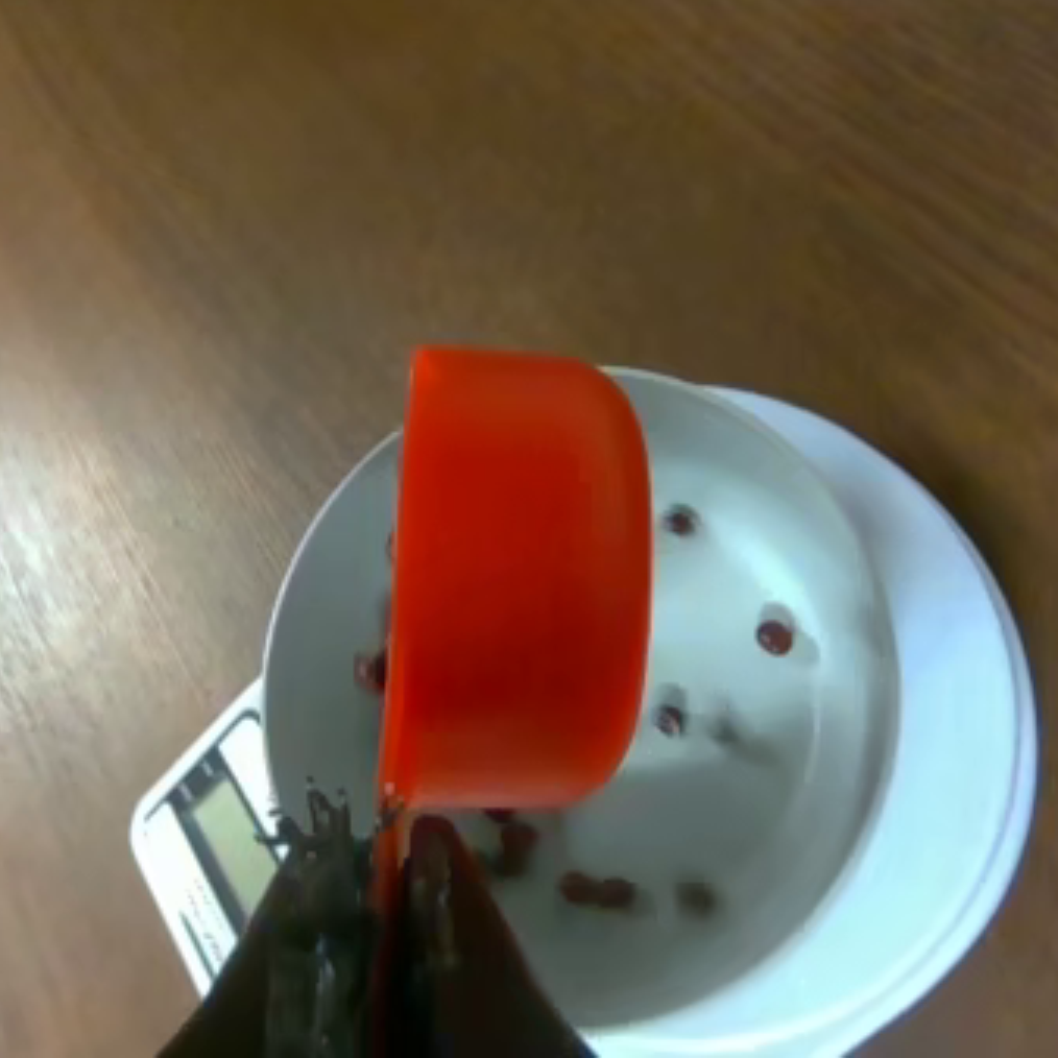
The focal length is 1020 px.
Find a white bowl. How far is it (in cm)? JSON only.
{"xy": [727, 812], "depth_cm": 19.8}
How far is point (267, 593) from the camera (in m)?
0.324
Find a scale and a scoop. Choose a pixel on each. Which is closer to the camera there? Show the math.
Scale: pixel (899, 918), depth ≈ 18.9 cm
Scoop: pixel (524, 508), depth ≈ 10.1 cm
Compare the depths: 10.1 < 18.9
Answer: scoop
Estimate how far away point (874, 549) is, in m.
0.207
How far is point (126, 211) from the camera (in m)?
0.410
